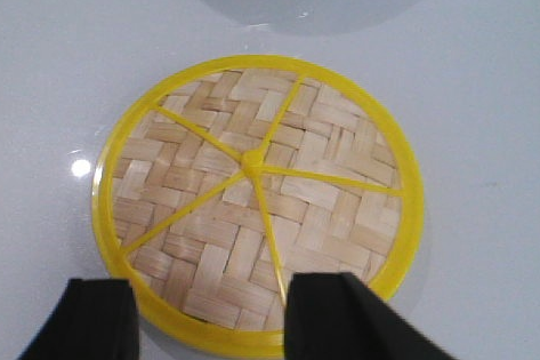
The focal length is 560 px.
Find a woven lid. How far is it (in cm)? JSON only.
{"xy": [256, 172], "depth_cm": 36.0}
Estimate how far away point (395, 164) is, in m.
0.379
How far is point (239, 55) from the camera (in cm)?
46.0
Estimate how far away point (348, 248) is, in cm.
34.7
